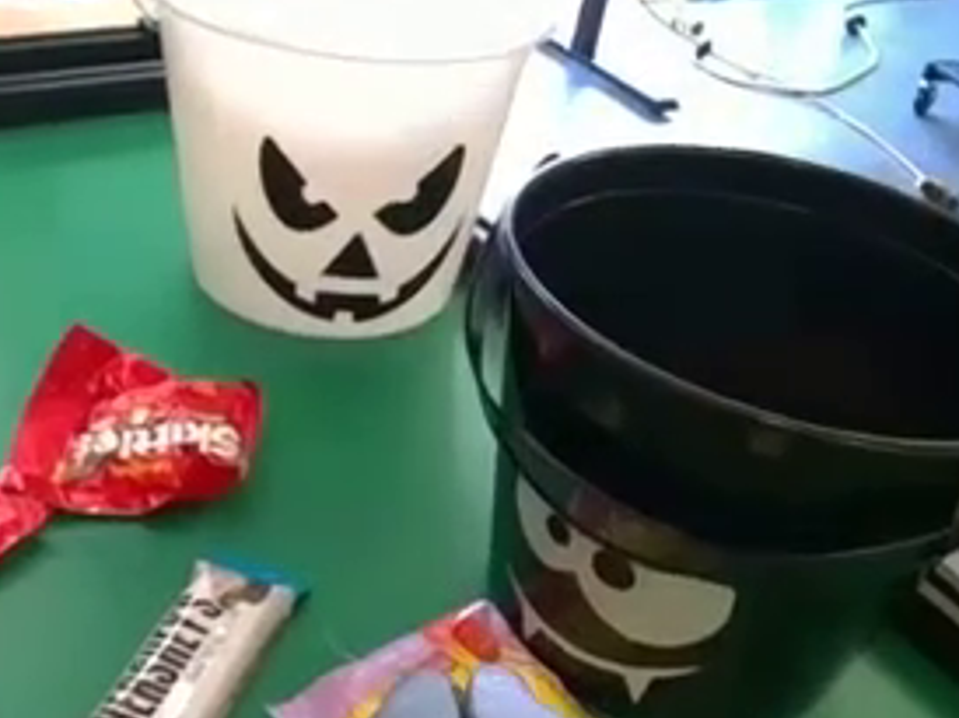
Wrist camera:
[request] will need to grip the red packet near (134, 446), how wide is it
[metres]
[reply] Roughly 0.077 m.
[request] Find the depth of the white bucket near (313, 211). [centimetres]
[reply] 40.6 cm or so.
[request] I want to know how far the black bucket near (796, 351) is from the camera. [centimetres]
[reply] 35.6 cm from the camera.
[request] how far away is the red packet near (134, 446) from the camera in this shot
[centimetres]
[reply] The red packet near (134, 446) sits about 36.4 cm away.
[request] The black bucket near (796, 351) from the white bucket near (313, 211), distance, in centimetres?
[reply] I get 17.1 cm.
